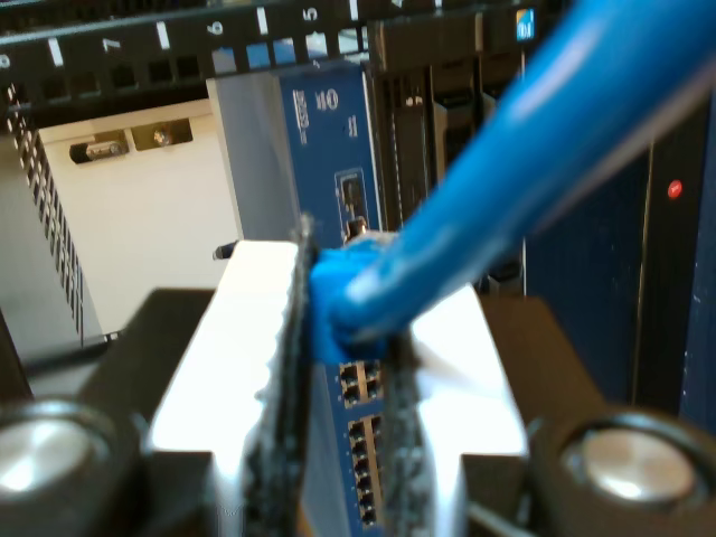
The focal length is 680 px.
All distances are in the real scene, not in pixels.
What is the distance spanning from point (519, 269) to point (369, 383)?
0.116 metres

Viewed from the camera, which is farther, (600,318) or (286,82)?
(600,318)

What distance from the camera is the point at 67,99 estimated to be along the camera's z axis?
309 mm

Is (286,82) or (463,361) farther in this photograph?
(286,82)

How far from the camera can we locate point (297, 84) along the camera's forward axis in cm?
34.8

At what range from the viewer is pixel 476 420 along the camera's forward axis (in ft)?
0.227

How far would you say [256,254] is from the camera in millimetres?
104

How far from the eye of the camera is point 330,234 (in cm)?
38.3

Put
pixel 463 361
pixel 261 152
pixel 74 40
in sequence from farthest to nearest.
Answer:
1. pixel 261 152
2. pixel 74 40
3. pixel 463 361

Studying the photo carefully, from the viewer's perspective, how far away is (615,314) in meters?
0.499

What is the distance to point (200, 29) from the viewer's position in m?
0.316

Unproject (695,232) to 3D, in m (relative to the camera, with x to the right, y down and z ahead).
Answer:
(0.223, -0.023, 0.465)

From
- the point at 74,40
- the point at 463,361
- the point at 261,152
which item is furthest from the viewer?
the point at 261,152

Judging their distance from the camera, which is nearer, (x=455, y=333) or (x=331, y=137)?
(x=455, y=333)

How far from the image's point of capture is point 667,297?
0.484 meters

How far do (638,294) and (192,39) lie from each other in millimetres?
347

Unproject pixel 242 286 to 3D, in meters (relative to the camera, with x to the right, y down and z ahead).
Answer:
(-0.017, 0.003, 0.094)

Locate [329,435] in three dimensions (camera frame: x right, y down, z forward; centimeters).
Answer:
(-2.3, 10.8, 43.3)

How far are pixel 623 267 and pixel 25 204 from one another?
44.1 centimetres

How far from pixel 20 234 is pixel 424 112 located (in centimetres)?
29.9

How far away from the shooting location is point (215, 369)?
0.076m

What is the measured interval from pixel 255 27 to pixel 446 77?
0.101 metres

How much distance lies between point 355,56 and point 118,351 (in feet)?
0.977
